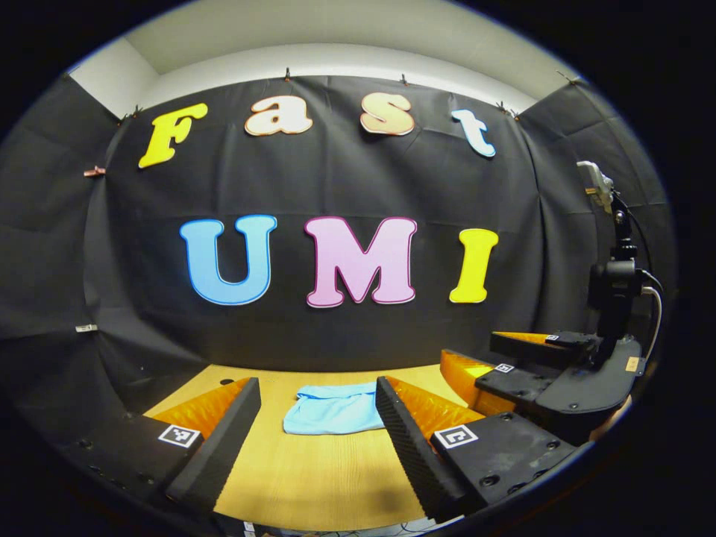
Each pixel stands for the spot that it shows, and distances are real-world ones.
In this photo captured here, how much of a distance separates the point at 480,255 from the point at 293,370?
0.822 m

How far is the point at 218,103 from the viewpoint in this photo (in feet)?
2.078

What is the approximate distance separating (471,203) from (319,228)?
1.816 ft

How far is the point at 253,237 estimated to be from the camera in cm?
67.8

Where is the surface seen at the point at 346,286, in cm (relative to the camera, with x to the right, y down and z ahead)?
(-3.5, 6.1, 73.3)

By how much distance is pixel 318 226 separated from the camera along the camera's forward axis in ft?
2.327

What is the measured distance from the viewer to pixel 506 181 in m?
0.789

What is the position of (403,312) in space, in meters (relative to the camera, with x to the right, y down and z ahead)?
(0.153, 0.165, 0.770)

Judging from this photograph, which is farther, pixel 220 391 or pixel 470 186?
pixel 470 186

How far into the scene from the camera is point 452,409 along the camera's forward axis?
0.294 ft

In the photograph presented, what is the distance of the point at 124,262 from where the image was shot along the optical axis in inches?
23.03

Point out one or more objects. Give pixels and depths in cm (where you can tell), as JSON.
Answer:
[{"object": "cable", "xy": [659, 310]}, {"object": "light blue shirt", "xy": [332, 410], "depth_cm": 54.0}, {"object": "wooden table", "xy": [321, 477]}, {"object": "black cloth wall", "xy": [321, 321], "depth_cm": 74.1}]

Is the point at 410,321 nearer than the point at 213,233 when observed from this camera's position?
No

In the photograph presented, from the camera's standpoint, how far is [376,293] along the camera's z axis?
2.433ft

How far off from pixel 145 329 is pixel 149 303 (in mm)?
124

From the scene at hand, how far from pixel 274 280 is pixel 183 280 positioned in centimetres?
33.0

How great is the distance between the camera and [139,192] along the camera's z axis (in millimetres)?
592
